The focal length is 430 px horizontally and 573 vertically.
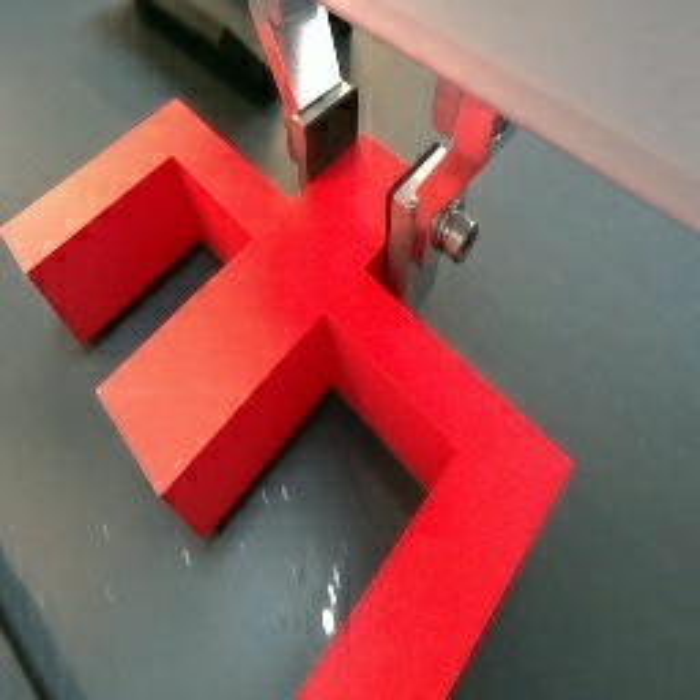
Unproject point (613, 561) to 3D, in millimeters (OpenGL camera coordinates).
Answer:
(79, -46, -123)

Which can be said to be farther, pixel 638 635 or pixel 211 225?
pixel 211 225

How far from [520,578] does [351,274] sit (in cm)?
8.3

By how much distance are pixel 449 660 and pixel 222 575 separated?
0.219 ft

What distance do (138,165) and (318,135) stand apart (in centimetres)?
6.8

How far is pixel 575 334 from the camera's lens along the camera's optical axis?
0.15m

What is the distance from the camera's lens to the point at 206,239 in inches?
6.68

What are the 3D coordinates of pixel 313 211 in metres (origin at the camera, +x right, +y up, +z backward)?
(-0.010, 0.034, -0.142)

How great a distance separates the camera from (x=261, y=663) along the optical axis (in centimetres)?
11.4

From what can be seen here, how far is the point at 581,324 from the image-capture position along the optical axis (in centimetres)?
15.6

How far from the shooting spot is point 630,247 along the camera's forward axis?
170mm

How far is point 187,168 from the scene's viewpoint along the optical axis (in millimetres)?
154

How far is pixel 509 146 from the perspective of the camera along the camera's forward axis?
0.19m

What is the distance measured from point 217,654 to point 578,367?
13.4 cm

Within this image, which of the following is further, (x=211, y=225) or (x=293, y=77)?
(x=211, y=225)

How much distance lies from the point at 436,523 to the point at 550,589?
47mm

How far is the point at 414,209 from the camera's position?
119 mm

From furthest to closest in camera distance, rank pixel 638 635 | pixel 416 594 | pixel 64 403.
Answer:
pixel 64 403 > pixel 638 635 > pixel 416 594

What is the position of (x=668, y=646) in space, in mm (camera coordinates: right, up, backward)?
(88, -60, -114)

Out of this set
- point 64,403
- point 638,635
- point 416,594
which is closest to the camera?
point 416,594

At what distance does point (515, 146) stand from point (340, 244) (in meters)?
0.11

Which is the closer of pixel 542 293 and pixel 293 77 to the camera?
pixel 293 77

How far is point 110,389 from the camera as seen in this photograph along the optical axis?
11.9 centimetres
